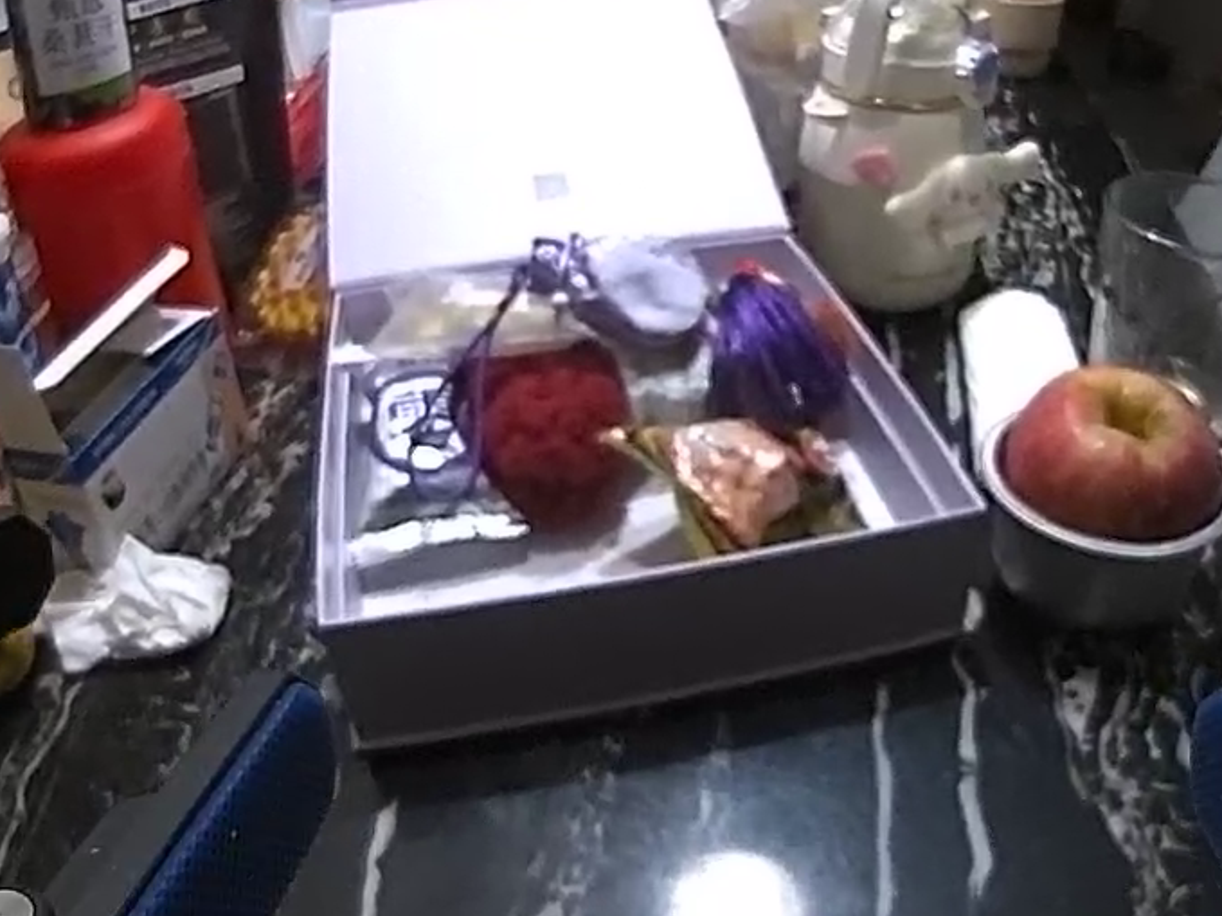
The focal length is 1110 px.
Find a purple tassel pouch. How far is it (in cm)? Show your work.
Position in the image: (771, 351)
Edges: (703, 328), (849, 379)
Apparent span = sqrt((849 - 703)^2 + (379 - 328)^2) = 155 px
Actual span: about 6.2 cm
Distance from the camera = focal length * actual span / apparent span = 1110 * 6.2 / 155 = 44.4 cm
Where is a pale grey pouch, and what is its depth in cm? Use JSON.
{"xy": [645, 288], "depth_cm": 45.2}
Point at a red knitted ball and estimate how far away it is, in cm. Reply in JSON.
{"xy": [555, 432], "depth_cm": 41.1}
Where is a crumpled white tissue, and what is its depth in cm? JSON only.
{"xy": [141, 600], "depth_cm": 36.3}
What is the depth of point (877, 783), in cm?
33.7
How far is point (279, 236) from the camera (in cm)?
56.2
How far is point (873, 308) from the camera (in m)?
0.591
